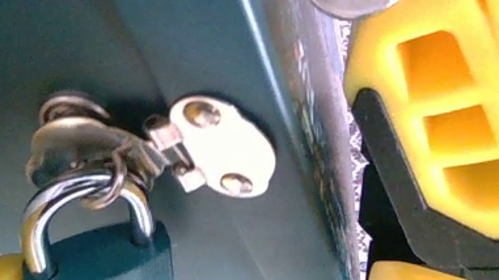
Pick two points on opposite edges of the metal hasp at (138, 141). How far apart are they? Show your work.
Physical size ≈ 3.5 cm
Edges: (35, 135), (272, 149)
Apparent size = √((272 - 35)² + (149 - 135)²) = 237 px
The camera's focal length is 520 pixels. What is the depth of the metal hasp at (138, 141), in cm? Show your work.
Depth = focal length · physical size / apparent size = 520 · 3.5 / 237 = 7.7 cm
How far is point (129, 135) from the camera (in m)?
0.078
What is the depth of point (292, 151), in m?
0.074
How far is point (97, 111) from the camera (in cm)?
7.6
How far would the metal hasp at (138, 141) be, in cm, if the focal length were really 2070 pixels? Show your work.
Depth = focal length · physical size / apparent size = 2070 · 3.5 / 237 = 30.6 cm
